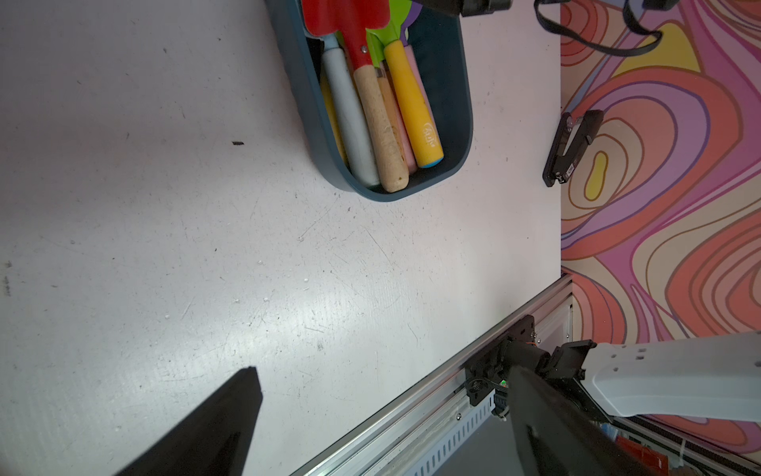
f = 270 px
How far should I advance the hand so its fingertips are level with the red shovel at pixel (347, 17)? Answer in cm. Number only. 18.6
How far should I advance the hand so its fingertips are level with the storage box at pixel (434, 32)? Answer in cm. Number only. 26.0
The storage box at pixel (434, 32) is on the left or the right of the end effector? right
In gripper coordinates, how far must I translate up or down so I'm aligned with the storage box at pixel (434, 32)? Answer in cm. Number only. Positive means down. -13.6
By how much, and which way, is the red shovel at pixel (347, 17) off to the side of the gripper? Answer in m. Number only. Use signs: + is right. -0.026
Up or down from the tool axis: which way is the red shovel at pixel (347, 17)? up
